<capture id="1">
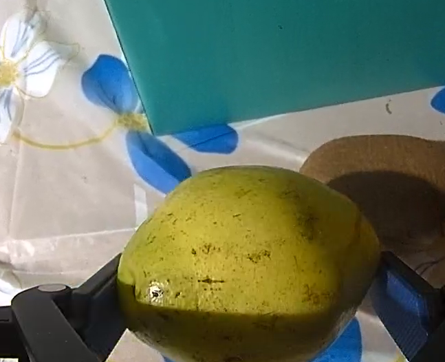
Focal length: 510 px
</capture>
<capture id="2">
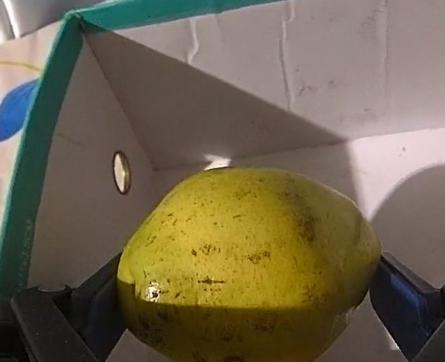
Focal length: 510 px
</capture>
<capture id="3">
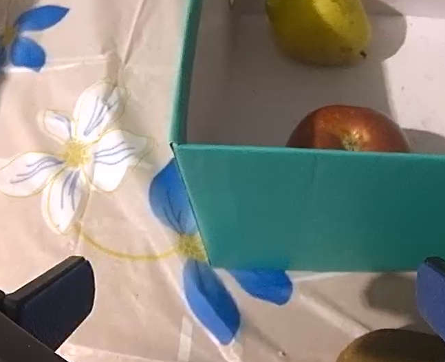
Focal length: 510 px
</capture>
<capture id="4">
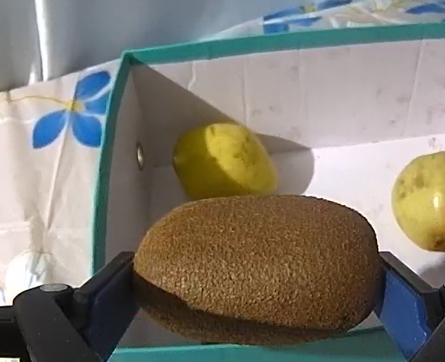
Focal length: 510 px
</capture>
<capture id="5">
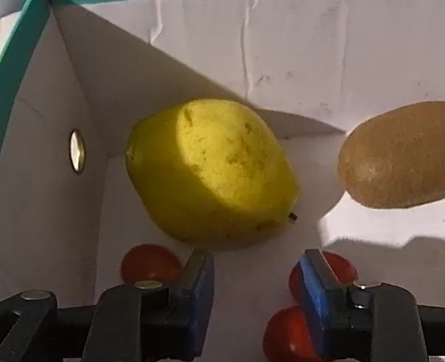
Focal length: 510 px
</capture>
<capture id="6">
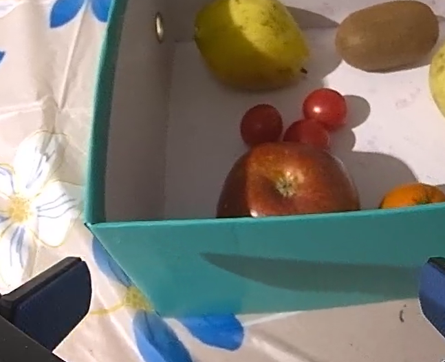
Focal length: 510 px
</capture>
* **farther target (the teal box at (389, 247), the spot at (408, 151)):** the spot at (408, 151)
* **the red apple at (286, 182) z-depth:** 231 mm
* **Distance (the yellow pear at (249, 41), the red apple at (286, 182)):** 104 mm
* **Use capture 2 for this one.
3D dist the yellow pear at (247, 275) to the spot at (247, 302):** 6 mm
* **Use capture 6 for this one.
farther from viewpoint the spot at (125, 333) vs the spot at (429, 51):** the spot at (429, 51)
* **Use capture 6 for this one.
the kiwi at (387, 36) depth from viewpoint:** 302 mm
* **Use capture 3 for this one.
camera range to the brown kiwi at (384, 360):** 204 mm
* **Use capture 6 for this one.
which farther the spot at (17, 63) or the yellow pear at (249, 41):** the spot at (17, 63)
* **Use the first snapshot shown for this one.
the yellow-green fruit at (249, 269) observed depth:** 110 mm
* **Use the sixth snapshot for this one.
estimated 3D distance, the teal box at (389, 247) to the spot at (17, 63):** 320 mm
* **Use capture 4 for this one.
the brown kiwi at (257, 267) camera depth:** 122 mm
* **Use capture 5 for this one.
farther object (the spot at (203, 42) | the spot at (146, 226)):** the spot at (146, 226)
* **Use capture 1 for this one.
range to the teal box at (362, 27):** 217 mm
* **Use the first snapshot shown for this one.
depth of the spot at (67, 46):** 309 mm
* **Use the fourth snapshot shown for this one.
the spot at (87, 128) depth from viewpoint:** 440 mm
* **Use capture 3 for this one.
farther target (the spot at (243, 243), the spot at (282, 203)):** the spot at (243, 243)
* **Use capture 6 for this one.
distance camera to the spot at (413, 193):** 239 mm
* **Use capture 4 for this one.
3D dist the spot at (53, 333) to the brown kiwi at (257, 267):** 54 mm
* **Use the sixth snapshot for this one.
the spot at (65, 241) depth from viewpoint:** 291 mm
